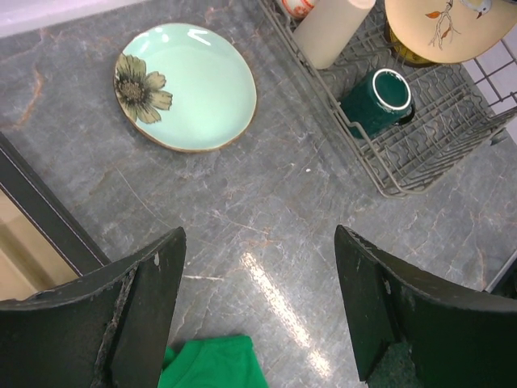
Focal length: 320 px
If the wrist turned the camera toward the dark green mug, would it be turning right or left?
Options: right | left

right

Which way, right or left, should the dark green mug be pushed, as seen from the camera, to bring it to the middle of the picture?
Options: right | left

left

